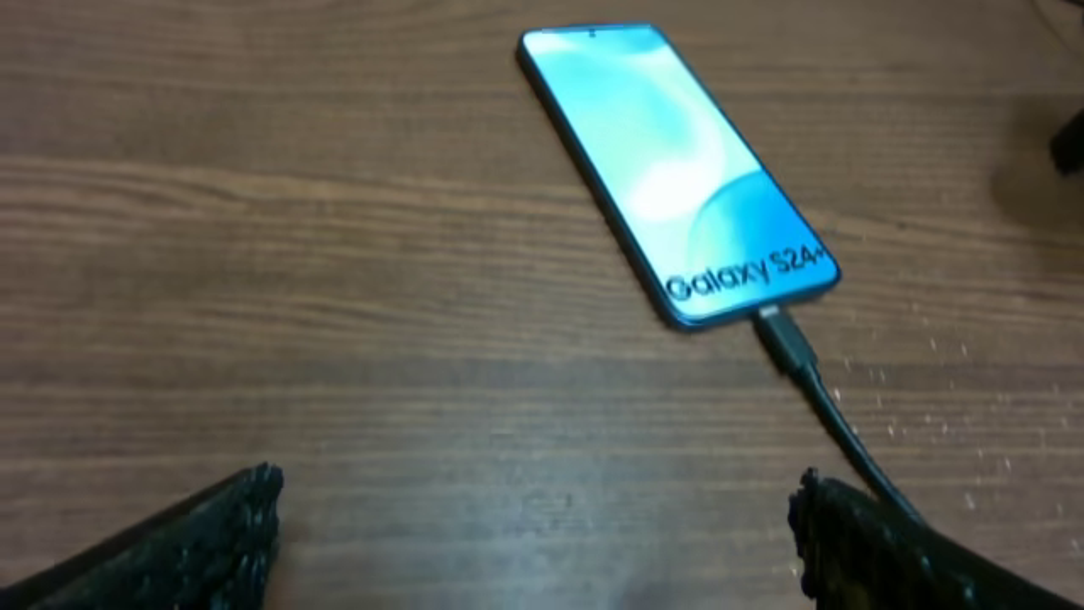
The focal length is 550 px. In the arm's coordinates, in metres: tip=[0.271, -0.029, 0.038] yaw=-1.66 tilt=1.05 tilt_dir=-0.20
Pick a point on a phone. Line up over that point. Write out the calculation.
Phone: at (729, 255)
Where the gripper would land: (500, 552)
Offset right in the image: about 0.075 m
Offset up in the image: about 0.099 m
Image right, in the arm's axes = (cos(yaw), sin(yaw)) = (cos(-1.66), sin(-1.66)) = (-0.089, -0.996)
Image up, in the arm's axes = (-sin(yaw), cos(yaw)) = (0.996, -0.089)
Move = offset right * image right + offset up * image up = 0.075 * (-0.089, -0.996) + 0.099 * (0.996, -0.089) = (0.092, -0.084) m
Goal = tip + move = (0.271, -0.029) + (0.092, -0.084) = (0.363, -0.113) m
Distance to move = sqrt(0.092^2 + (-0.084)^2) = 0.125 m
Lined up before the move (within 0.02 m)? 0.125 >= 0.02, so no
